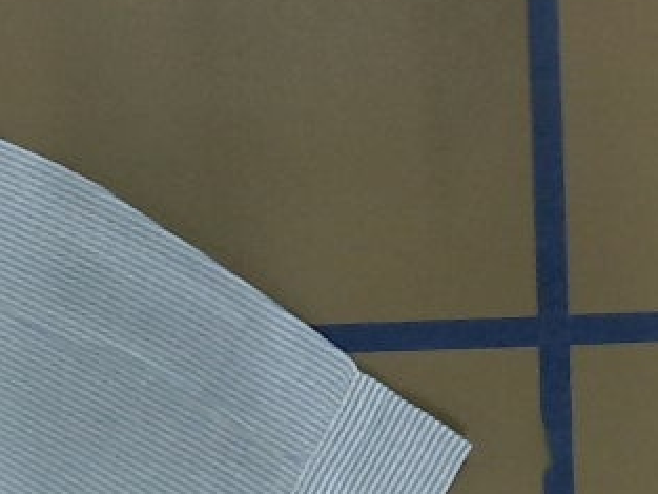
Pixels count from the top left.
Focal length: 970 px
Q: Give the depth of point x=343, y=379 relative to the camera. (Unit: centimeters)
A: The depth is 32.1 cm.
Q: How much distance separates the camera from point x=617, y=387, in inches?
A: I'd estimate 12.7 in.
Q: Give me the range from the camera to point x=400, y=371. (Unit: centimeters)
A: The camera is 32.4 cm from point x=400, y=371.
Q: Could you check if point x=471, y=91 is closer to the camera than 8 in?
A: no
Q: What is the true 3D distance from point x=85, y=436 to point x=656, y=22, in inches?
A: That's roughly 9.1 in.
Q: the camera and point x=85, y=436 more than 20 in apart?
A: no
